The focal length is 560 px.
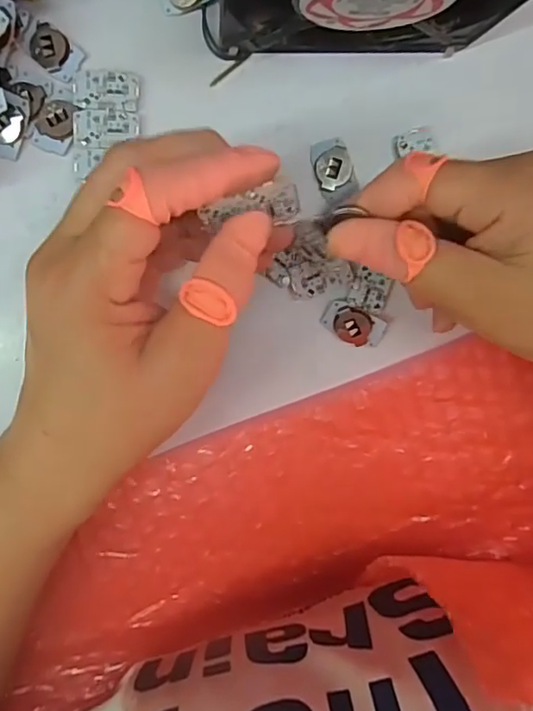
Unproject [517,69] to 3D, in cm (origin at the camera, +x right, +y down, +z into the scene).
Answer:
(12.5, -14.3, 26.8)

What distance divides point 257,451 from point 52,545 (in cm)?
9.5

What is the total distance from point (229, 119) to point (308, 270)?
0.272 ft

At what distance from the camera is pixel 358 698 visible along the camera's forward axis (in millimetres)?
211

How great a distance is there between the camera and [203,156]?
0.183m

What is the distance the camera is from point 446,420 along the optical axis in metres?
0.273

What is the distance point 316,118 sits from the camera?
0.876ft

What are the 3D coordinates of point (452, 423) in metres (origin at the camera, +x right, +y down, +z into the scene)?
(0.087, 0.030, 0.274)

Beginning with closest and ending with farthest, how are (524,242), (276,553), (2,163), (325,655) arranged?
(524,242) < (325,655) < (2,163) < (276,553)

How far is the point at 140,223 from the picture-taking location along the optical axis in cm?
17.4

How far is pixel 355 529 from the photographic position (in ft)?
0.951

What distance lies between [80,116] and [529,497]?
0.946 feet

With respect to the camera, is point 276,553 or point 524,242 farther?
point 276,553

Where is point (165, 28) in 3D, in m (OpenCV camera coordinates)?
(-0.048, -0.156, 0.250)

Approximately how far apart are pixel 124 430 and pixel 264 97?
6.75 inches

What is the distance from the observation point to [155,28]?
0.821ft

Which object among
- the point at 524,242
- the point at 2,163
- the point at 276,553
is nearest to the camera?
the point at 524,242

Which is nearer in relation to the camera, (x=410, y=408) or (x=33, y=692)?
(x=410, y=408)

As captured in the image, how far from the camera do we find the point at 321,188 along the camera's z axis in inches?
10.58

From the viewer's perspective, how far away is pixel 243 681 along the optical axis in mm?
216

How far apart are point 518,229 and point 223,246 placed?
4.08 inches

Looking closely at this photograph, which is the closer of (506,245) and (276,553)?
(506,245)
